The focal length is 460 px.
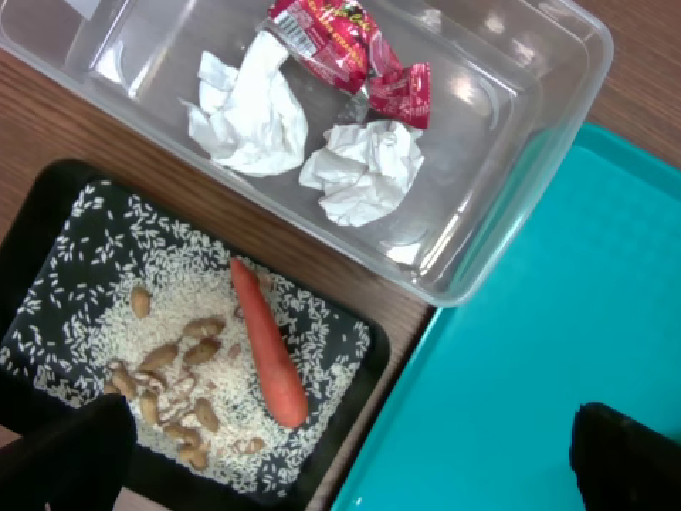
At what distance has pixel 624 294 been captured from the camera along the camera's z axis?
359 millimetres

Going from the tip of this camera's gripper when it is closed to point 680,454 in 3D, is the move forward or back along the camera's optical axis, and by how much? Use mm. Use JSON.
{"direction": "back", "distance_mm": 27}

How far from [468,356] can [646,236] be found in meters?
0.17

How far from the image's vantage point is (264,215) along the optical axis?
1.166 feet

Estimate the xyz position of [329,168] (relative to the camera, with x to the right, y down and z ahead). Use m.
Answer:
(-0.007, -0.062, 0.327)

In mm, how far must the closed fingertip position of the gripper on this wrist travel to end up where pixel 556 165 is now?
212

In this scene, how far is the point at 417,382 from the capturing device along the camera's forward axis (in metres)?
0.36

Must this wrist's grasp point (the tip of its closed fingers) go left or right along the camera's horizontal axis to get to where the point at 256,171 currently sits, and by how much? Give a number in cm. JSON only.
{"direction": "left", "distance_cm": 5.8}

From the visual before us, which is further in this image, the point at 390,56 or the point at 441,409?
the point at 441,409

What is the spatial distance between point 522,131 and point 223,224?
240 mm

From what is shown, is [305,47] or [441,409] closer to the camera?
[305,47]

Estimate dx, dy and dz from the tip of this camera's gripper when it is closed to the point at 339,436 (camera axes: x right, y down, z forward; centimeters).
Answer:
(-0.3, 10.7, 26.4)

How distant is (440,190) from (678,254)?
20.1 centimetres

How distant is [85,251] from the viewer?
13.79 inches

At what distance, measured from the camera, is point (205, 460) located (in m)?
0.36

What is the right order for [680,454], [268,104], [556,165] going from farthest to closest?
[268,104]
[556,165]
[680,454]

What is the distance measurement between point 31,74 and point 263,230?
0.679 ft

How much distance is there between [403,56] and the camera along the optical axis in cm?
34.9

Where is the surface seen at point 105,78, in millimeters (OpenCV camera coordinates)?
(-174, -131, 345)

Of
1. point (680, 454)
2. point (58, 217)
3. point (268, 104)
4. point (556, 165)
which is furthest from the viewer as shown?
point (58, 217)

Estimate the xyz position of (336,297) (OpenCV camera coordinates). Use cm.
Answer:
(-0.2, 3.2, 35.9)

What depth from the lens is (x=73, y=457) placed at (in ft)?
0.25

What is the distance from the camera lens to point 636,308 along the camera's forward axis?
0.36m

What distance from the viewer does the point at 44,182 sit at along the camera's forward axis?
0.34 metres

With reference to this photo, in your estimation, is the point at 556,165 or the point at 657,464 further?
the point at 556,165

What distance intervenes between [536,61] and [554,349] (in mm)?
217

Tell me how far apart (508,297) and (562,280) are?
0.04m
